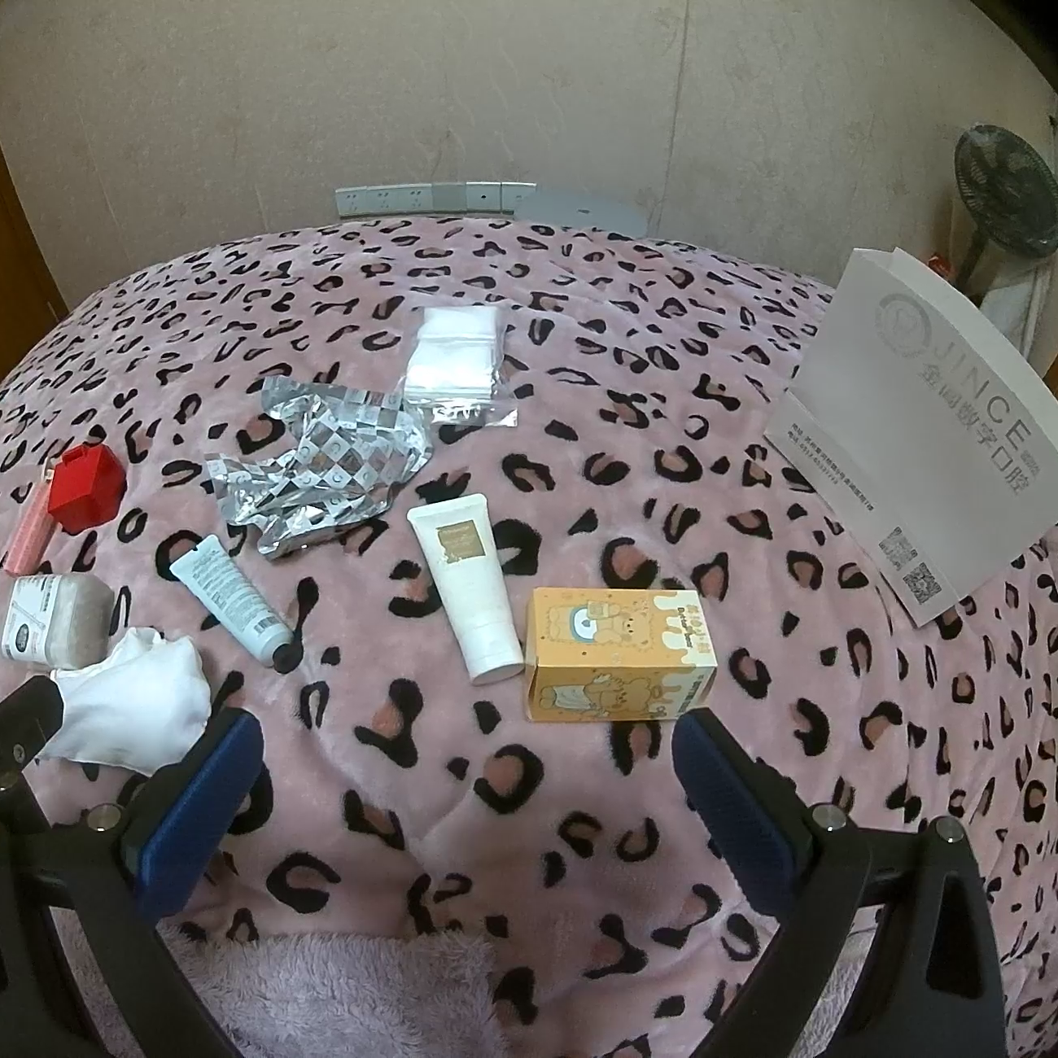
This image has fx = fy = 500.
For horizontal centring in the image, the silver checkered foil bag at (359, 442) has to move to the right.
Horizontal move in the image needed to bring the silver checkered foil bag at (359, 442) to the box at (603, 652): right.
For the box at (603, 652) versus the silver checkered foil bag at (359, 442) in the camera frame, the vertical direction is down.
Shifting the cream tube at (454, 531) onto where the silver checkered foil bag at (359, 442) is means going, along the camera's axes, 5.4 cm to the left, 5.1 cm up and 0.1 cm forward.
